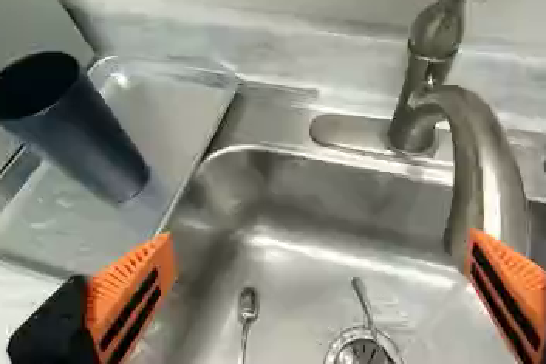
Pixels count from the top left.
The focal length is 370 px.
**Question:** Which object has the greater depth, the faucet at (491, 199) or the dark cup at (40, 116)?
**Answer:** The dark cup.

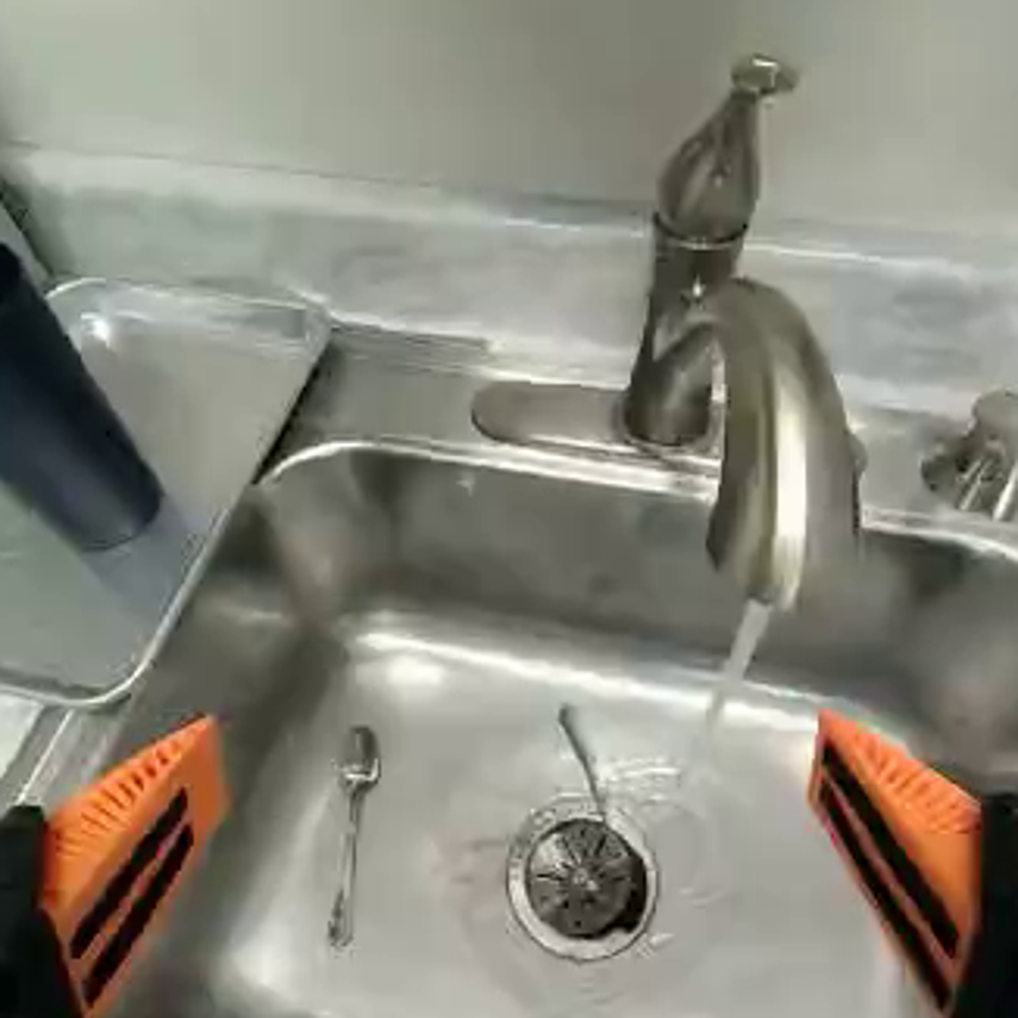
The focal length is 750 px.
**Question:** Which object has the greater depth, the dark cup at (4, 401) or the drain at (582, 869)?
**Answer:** The drain.

